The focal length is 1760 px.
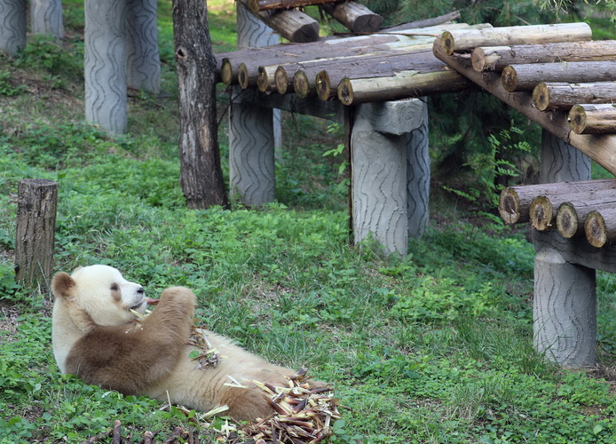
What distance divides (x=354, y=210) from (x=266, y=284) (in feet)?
7.54

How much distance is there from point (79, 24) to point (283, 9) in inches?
440

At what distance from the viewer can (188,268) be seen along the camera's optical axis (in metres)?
13.8

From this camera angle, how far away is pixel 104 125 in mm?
21620

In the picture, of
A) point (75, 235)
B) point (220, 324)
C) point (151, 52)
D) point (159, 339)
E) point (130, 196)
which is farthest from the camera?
point (151, 52)

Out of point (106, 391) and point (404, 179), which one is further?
point (404, 179)

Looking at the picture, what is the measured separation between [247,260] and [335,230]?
5.99 ft

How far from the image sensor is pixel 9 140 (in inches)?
774

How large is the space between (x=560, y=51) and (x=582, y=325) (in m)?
2.99

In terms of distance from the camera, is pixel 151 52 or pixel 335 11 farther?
pixel 151 52

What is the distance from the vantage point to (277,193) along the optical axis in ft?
65.5

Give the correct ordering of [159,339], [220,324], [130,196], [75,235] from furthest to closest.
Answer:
[130,196], [75,235], [220,324], [159,339]

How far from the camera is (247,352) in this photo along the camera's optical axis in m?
10.4

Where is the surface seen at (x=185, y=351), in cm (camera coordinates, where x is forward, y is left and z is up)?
(981, 68, -72)

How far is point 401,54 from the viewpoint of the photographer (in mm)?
16814

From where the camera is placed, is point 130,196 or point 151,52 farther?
point 151,52

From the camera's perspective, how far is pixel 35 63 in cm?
2418

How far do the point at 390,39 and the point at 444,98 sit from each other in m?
2.53

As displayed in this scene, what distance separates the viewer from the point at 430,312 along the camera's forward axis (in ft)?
44.7

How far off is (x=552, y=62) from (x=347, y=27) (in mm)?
5733

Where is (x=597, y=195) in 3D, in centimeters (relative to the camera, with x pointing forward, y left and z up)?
(1193, -196, 18)

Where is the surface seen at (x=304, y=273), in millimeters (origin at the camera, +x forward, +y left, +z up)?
(14364, 25, -416)

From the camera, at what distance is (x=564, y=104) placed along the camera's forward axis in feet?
43.3
